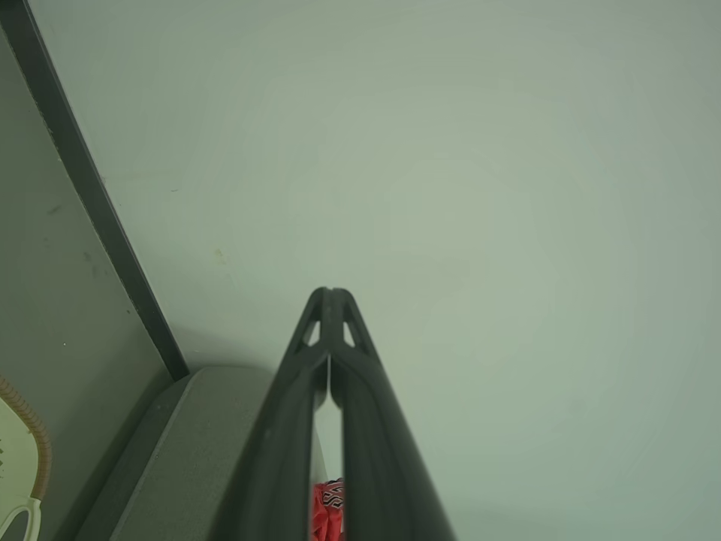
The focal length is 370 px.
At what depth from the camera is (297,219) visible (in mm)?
595

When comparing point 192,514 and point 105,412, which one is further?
point 105,412

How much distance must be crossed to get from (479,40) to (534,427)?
80.0 cm

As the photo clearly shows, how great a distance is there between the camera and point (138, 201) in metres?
0.585

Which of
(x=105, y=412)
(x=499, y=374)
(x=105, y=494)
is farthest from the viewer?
(x=499, y=374)

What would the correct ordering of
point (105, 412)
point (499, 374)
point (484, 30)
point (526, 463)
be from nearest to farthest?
point (484, 30) < point (105, 412) < point (499, 374) < point (526, 463)

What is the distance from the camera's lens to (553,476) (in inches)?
37.77

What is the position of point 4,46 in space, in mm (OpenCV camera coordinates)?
(-491, -314, 440)

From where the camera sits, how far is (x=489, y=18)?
0.450 meters

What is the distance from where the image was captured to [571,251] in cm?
60.8

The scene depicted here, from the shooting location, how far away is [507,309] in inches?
26.65

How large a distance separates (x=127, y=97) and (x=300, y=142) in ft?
0.860

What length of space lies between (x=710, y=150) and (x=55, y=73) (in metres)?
0.930

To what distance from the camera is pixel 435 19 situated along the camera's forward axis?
45.1 cm

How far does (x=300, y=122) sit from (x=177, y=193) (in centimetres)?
24.0

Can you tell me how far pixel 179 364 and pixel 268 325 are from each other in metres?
0.266

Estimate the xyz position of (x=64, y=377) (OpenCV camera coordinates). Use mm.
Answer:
(-478, 173, 526)

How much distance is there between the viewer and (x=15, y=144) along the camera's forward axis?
460mm

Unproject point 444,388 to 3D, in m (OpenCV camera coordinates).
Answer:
(0.187, 0.258, 0.798)

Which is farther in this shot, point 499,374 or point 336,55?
point 499,374

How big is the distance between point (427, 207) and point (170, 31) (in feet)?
1.426

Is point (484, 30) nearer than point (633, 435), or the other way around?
point (484, 30)

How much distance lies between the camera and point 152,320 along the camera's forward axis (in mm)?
726
